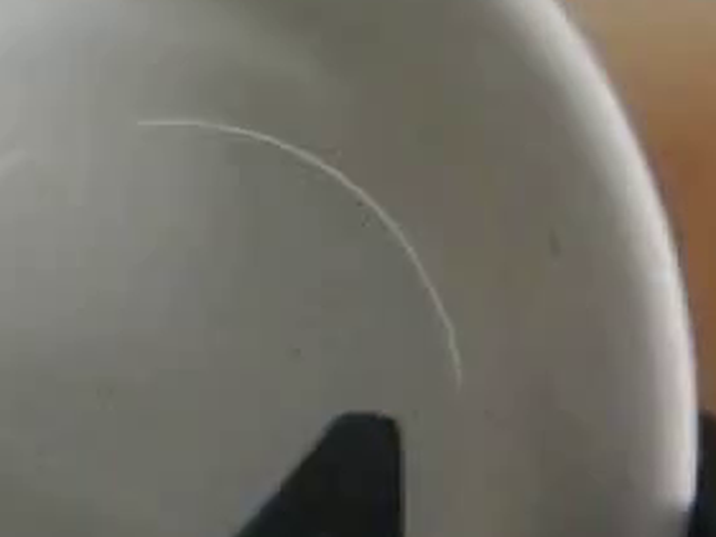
What's the depth of the point at (184, 273) in this frame? No need to be exact.

Approximately 0.13 m.

What's the distance from my viewpoint to the point at (222, 156)? No need to be exact.

That's 0.13 m.

What is the Euclidean distance between the point at (291, 502) and the point at (3, 484)? No need to be exact.

Just about 0.04 m.

Who's closer to the camera, the point at (291, 502) or the point at (240, 332)?

The nearer one is the point at (291, 502).

depth from camera for the point at (3, 484)
No need to be exact.

Approximately 0.13 m.

What's the distance between the point at (16, 85) and the point at (240, 332)? No need to be exact.

0.03 m

How far back from the lens is the point at (281, 184)? No need to be exact.

It's 0.13 m away.

What depth does the camera see the point at (16, 85) at? No need to be exact.

Somewhere near 0.13 m.

